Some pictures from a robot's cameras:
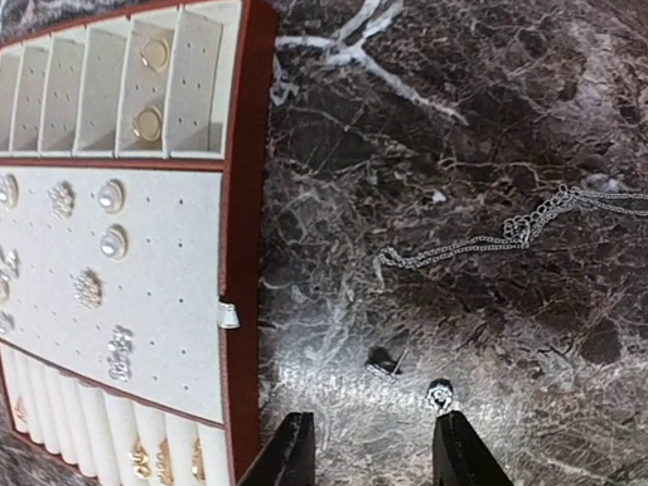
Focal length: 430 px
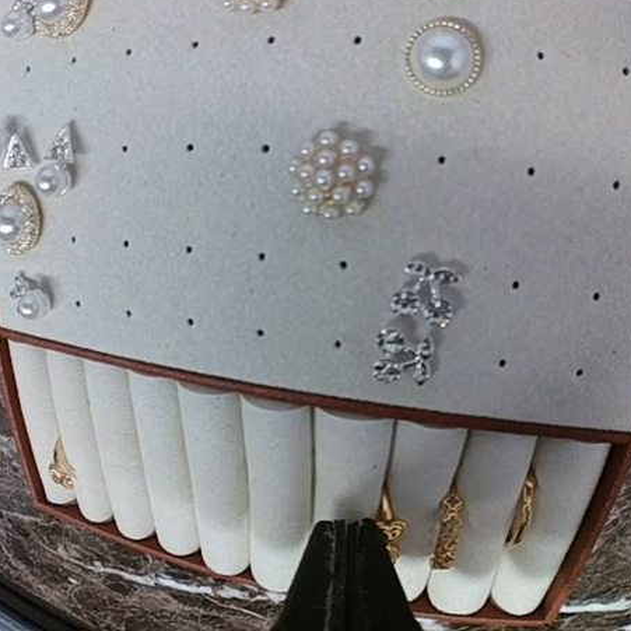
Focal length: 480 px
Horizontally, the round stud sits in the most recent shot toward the right.
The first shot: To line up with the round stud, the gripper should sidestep left.
